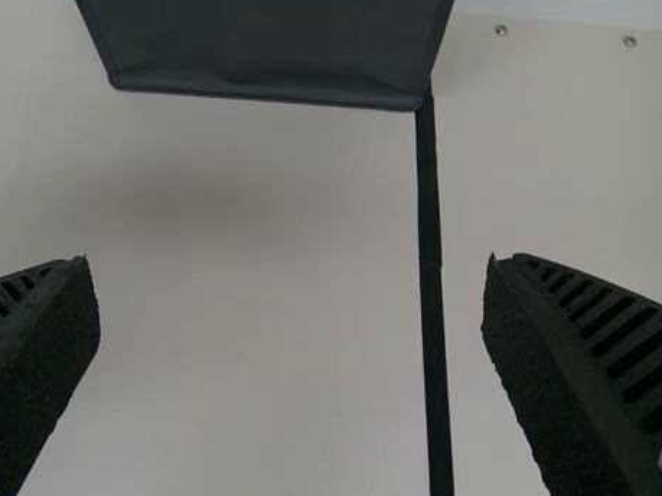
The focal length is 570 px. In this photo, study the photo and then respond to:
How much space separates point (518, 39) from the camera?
0.585 metres

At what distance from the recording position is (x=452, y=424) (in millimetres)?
421

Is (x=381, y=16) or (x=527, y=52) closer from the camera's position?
(x=381, y=16)

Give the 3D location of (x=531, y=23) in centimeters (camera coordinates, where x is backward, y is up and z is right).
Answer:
(-59.5, 23.9, 21.4)

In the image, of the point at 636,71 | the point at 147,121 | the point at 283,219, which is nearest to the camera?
the point at 283,219

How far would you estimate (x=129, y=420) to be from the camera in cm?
40.8

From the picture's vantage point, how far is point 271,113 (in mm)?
526

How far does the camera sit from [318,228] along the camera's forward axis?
18.90 inches

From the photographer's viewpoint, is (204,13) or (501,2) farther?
(501,2)

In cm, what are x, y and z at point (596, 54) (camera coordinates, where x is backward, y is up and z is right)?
(-58.3, 20.3, 27.7)

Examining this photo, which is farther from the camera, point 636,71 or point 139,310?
point 636,71

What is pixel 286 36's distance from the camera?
0.463 m

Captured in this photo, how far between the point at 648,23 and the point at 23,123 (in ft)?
2.093

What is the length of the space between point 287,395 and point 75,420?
0.499ft

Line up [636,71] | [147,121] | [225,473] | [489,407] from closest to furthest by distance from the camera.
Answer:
[225,473]
[489,407]
[147,121]
[636,71]

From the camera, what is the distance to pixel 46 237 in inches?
18.17

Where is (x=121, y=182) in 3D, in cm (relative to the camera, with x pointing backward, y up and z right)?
(-48.6, 5.7, -18.0)

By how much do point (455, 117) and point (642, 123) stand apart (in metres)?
0.189

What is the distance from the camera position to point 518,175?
515 mm

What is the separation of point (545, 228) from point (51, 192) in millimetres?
427

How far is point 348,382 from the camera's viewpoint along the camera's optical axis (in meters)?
0.429

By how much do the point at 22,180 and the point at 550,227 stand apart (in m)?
0.458
